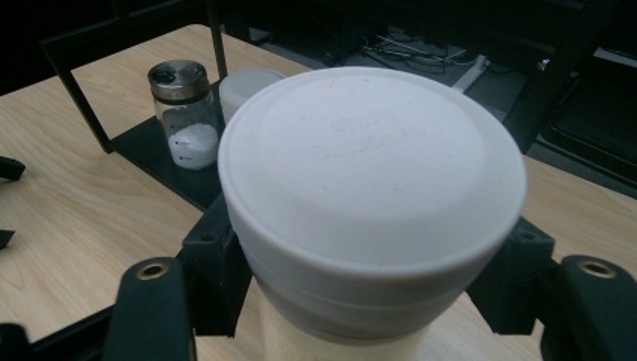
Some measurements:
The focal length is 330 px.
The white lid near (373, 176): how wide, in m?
0.058 metres
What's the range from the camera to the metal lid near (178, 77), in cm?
31.3 centimetres
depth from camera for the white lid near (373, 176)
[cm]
6.1 centimetres
